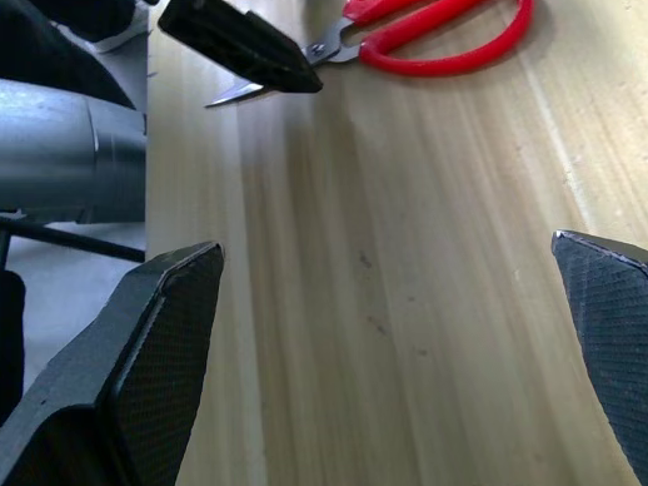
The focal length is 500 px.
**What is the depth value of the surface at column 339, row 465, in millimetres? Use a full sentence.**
In camera coordinates, the surface at column 339, row 465 has a depth of 176 mm.

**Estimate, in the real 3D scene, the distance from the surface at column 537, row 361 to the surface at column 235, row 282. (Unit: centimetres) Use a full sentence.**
Between the surface at column 537, row 361 and the surface at column 235, row 282, the distance is 12.3 cm.

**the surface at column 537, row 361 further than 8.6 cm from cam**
yep

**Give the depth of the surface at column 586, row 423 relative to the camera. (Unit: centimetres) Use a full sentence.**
From where the picture was taken, the surface at column 586, row 423 is about 15.2 cm away.

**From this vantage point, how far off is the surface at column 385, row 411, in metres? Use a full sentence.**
In camera coordinates, the surface at column 385, row 411 has a depth of 0.176 m.

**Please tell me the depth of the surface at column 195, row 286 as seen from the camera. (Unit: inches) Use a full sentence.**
From where the picture was taken, the surface at column 195, row 286 is about 3.5 in away.

